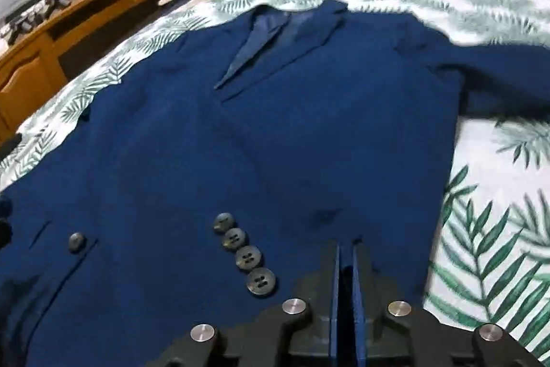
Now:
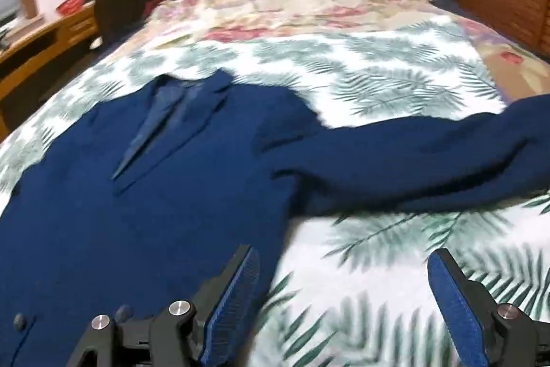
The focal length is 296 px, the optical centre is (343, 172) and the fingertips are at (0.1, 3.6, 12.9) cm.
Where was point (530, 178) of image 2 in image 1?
out of view
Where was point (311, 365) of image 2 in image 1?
[506, 262]
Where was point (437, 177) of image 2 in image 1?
out of view
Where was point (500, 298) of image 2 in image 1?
out of view
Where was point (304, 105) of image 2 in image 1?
[433, 28]
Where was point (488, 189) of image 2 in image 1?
out of view
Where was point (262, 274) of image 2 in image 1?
[437, 165]
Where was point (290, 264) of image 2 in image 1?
[464, 157]
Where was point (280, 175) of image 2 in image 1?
[442, 71]
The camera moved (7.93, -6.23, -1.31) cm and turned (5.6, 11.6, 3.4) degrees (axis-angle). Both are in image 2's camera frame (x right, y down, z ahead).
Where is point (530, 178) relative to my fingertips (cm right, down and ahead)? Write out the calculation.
In image 1: out of view, so can't triangulate
Estimated depth ≈ 25.0 cm
Right of the camera ≈ 18.4 cm
Down from the camera ≈ 0.6 cm
Offset = (right, down, depth) - fingertips = (18.4, 0.6, 25.0) - (0.1, 3.6, 12.9) = (18.3, -3.0, 12.1) cm
Between the fingers? no
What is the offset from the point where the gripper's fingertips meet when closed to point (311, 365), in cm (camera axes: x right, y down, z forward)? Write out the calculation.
In image 1: (506, 262)
Lens distortion: too large to triangulate
Estimated depth ≈ 15.4 cm
Right of the camera ≈ -2.0 cm
Down from the camera ≈ 11.9 cm
Offset = (right, down, depth) - fingertips = (-2.0, 11.9, 15.4) - (0.1, 3.6, 12.9) = (-2.1, 8.3, 2.5) cm
Between the fingers? no
